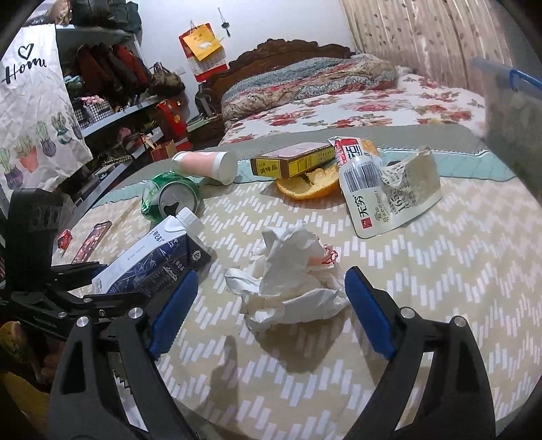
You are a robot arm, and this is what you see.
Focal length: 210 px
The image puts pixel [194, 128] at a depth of 177cm.
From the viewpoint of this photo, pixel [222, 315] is 15cm away.
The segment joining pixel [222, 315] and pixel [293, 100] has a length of 139cm.
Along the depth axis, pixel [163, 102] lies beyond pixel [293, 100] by 41cm.
